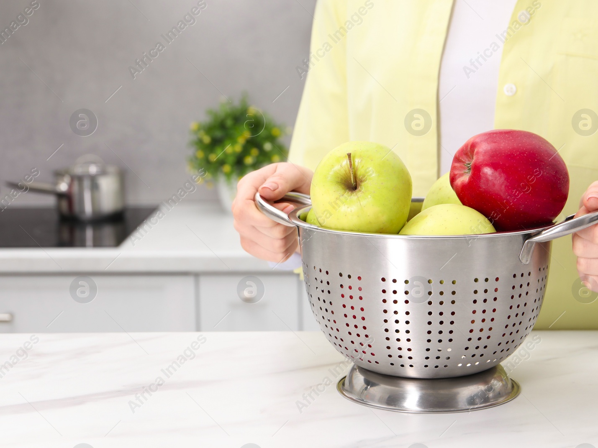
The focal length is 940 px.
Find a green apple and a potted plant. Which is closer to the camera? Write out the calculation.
Green apple: pixel (361, 189), depth: about 80.4 cm
Potted plant: pixel (234, 144), depth: about 201.7 cm
Depths: 80.4 < 201.7
Closer: green apple
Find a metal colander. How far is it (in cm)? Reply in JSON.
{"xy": [424, 292], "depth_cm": 76.7}
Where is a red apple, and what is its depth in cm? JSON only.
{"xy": [510, 179], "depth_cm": 81.1}
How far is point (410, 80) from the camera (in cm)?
116.3
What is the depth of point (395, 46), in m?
1.172
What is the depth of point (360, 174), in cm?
81.4
